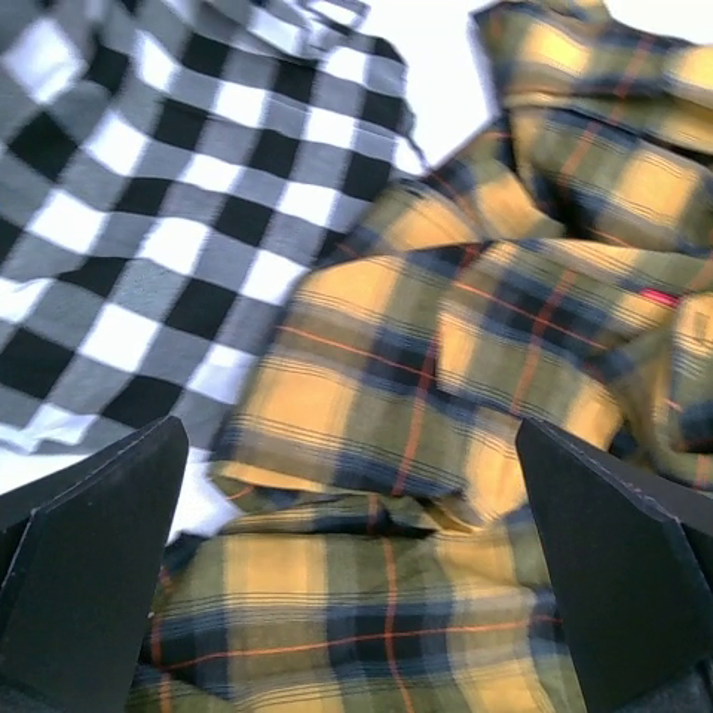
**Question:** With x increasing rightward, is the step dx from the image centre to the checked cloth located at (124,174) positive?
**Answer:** no

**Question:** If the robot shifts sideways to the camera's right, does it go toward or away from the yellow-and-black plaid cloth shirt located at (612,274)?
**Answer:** toward

